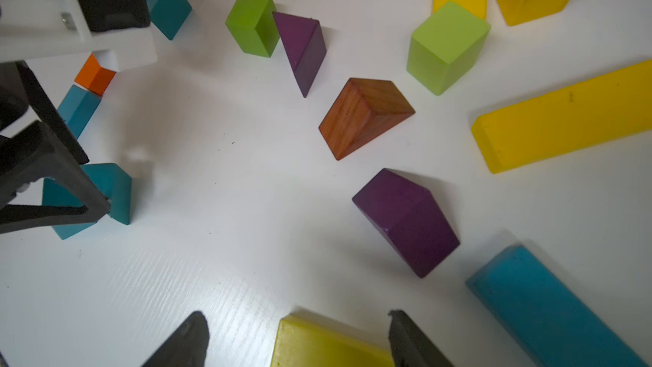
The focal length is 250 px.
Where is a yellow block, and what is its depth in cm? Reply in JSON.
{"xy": [519, 128], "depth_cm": 13.7}
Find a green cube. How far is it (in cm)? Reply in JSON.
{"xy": [448, 40], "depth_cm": 14.6}
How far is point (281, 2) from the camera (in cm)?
23.3
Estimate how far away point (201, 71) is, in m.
0.238
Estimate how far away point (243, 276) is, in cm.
17.3
